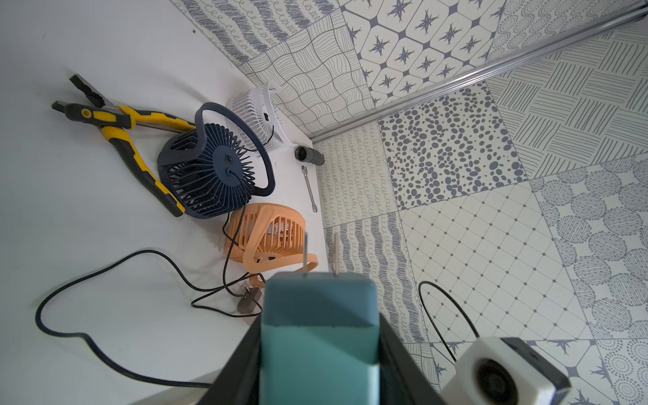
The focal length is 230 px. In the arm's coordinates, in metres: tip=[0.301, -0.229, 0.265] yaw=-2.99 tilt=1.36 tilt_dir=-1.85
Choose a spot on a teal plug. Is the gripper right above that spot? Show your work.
Teal plug: at (319, 316)
Going straight down, the gripper lands at: (44, 349)
Error right in the image ~ -0.021 m (as if seen from straight overhead; perspective puts the point's pixel right of the landing spot)
Error up in the image ~ -0.001 m
Image right, in the arm's axes = (cos(yaw), sin(yaw)) = (cos(-2.99), sin(-2.99)) = (-0.989, -0.151)
Image up, in the arm's axes = (-sin(yaw), cos(yaw)) = (0.151, -0.989)
Move = error right * image right + error up * image up = -0.021 * (-0.989, -0.151) + (-0.001) * (0.151, -0.989) = (0.021, 0.004) m
Target = tip + move = (0.301, -0.229) + (0.021, 0.004) = (0.322, -0.225) m
Distance to move = sqrt(0.021**2 + 0.004**2) = 0.021 m
Lined up (within 0.02 m)? 0.021 >= 0.02, so no
